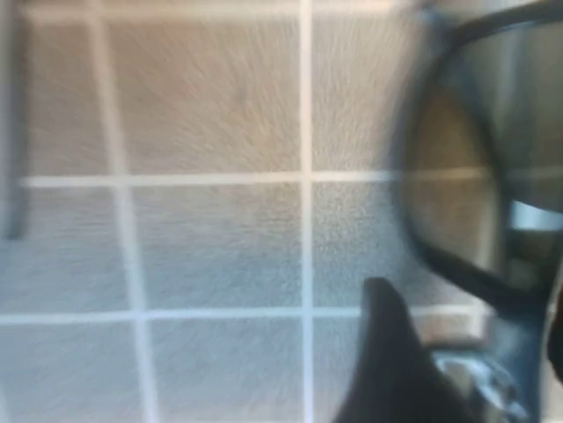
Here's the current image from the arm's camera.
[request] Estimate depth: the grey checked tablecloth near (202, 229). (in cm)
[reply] About 15 cm
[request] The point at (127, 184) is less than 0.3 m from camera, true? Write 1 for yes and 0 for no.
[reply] 1
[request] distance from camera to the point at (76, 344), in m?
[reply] About 0.16 m
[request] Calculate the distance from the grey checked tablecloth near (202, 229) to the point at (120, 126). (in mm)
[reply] About 36 mm
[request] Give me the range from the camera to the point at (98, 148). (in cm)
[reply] About 14 cm
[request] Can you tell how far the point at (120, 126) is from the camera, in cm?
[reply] About 14 cm
